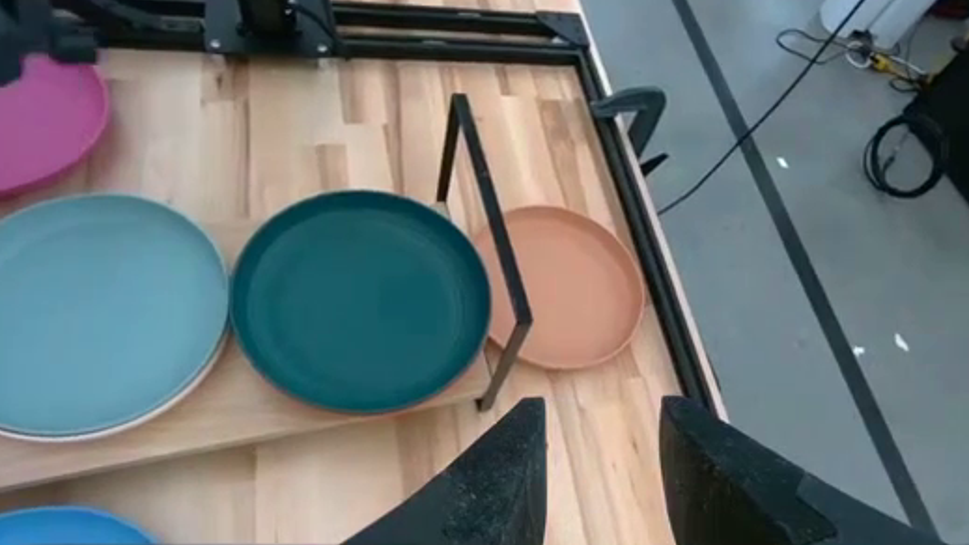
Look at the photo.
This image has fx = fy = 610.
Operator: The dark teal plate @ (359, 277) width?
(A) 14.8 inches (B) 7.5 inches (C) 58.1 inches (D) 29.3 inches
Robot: B
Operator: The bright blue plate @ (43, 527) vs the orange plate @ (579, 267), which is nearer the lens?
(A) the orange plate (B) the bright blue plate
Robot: B
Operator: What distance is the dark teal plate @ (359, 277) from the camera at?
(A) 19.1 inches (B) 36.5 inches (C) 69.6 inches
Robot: A
